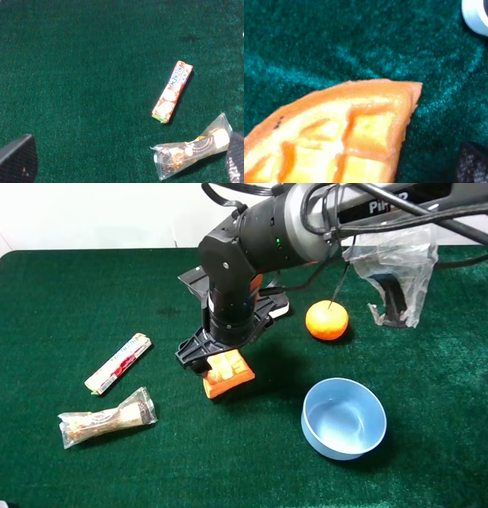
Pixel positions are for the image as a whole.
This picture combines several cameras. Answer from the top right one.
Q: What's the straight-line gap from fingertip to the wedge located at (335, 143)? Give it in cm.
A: 0.9 centimetres
